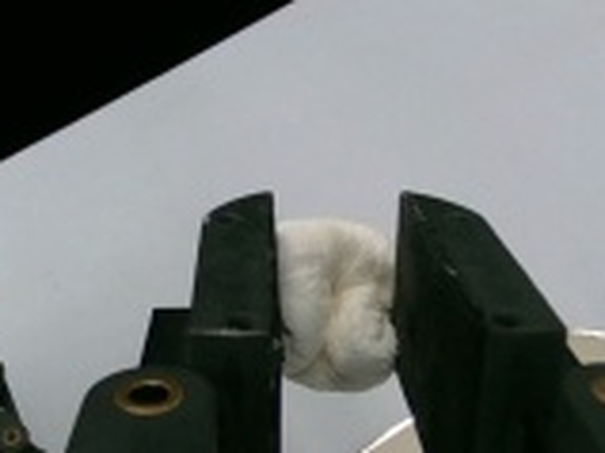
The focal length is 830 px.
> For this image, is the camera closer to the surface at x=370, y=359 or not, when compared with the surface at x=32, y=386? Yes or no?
Yes
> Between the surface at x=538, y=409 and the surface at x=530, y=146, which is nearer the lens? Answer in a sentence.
Looking at the surface at x=530, y=146 and the surface at x=538, y=409, what sits nearer the lens is the surface at x=538, y=409.
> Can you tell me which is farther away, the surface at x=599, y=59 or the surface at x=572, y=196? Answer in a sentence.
From the camera's viewpoint, the farther of the surface at x=599, y=59 and the surface at x=572, y=196 is the surface at x=599, y=59.
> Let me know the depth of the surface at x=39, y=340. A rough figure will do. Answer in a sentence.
Along the camera's viewing axis, the surface at x=39, y=340 is 0.38 m out.
